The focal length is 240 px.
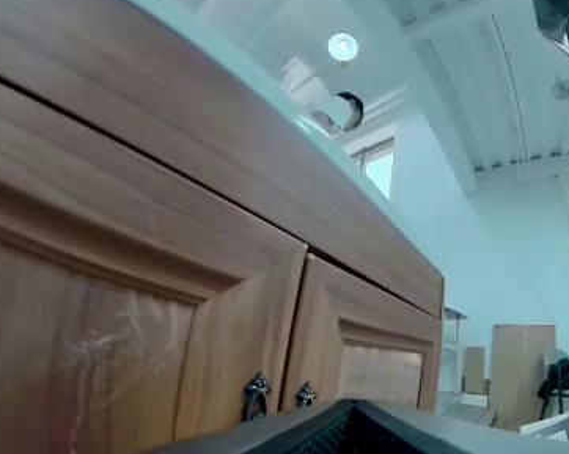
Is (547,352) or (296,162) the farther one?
(547,352)

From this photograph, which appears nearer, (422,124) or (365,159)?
(422,124)

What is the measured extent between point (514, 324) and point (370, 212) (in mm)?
2550

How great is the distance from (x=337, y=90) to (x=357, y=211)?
221.90 inches

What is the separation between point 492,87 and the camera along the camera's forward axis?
62.63 inches

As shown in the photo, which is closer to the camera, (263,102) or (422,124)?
(263,102)

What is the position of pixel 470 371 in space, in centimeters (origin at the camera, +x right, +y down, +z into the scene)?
(179.4, 138.9, 155.5)

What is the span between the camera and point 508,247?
1.853 meters

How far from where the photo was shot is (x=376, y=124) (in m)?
4.884

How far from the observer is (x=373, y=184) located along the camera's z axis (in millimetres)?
221

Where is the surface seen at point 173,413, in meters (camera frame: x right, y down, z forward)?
(-0.056, 0.079, 0.087)

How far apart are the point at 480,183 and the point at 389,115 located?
2856mm

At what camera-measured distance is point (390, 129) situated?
4.686 m

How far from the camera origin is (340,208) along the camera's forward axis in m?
0.180

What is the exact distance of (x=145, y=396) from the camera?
85mm

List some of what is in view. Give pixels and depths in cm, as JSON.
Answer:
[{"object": "handles", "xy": [256, 390], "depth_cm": 10.4}]

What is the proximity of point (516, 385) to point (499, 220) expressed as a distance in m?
1.869

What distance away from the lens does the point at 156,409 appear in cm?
8.5
